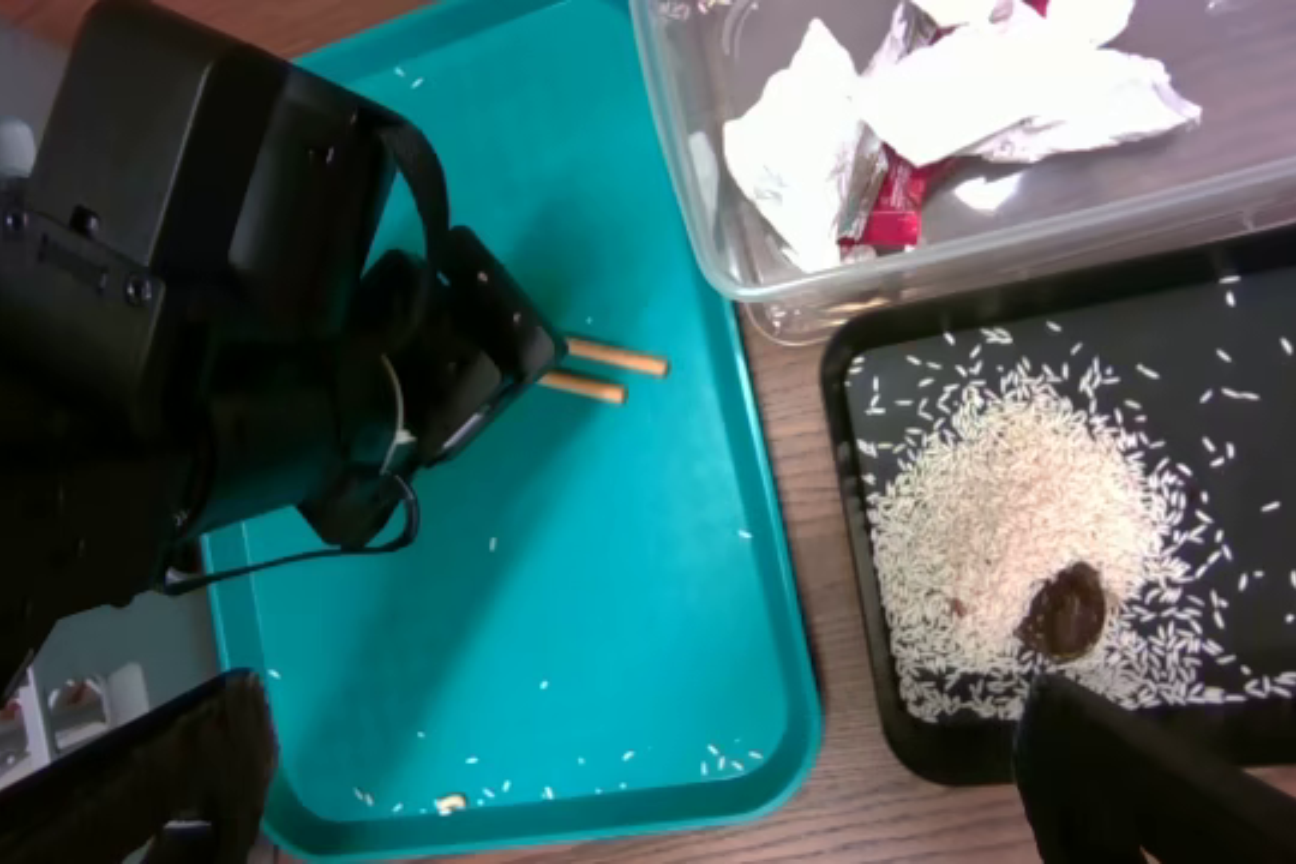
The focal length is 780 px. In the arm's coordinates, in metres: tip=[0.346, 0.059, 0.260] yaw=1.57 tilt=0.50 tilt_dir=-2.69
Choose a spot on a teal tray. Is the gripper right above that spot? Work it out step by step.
Teal tray: at (570, 637)
Spot straight below the gripper: (776, 523)
Offset right in the image ≈ -0.099 m
Offset up in the image ≈ -0.059 m
Image right, in the arm's axes = (cos(yaw), sin(yaw)) = (cos(1.57), sin(1.57)) = (0.001, 1.000)
Image up, in the arm's axes = (-sin(yaw), cos(yaw)) = (-1.000, 0.001)
Move = offset right × image right + offset up × image up = -0.099 × (0.001, 1.000) + (-0.059) × (-1.000, 0.001) = (0.059, -0.099) m
New position = tip + move = (0.346, 0.059) + (0.059, -0.099) = (0.405, -0.040) m
Length of the move = √(0.059² + (-0.099)²) = 0.115 m
Lined up (within 0.02 m)? 0.115 ≥ 0.02, so no
